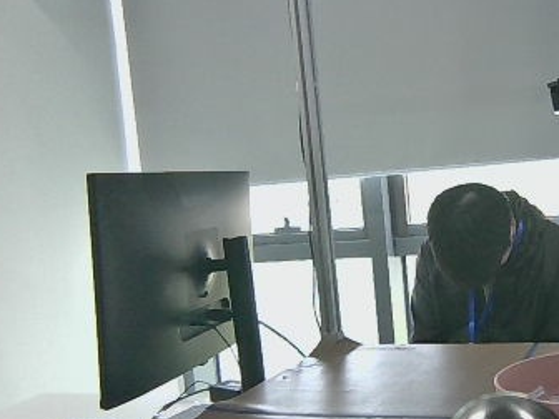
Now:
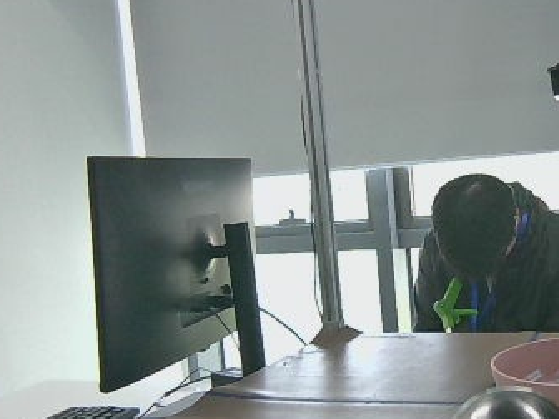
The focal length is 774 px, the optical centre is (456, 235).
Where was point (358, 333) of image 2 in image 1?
[357, 345]
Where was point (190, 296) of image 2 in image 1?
[189, 310]
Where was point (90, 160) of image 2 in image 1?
[90, 177]
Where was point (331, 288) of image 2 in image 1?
[330, 298]
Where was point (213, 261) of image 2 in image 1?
[212, 275]
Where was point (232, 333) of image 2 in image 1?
[230, 346]
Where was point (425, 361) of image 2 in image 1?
[424, 374]
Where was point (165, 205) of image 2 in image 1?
[164, 219]
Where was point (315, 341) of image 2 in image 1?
[314, 354]
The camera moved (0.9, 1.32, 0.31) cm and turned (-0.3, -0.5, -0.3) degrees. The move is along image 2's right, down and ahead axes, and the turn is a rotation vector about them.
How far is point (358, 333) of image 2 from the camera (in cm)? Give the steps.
Same point in image 1: (357, 345)
Lens distortion: small
Corrected for the turn = (357, 345) rotated by (0.3, 0.5, 0.3) degrees = (363, 340)
Disparity in y = 340 − 333 = 7 px, too small to triangulate
Depth ≈ 142.8 cm
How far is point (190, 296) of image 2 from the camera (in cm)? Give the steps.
Same point in image 1: (189, 310)
Lens distortion: small
Corrected for the turn = (189, 310) rotated by (0.3, 0.5, 0.3) degrees = (196, 304)
Disparity in y = 304 − 296 = 8 px, too small to triangulate
Depth ≈ 126.0 cm
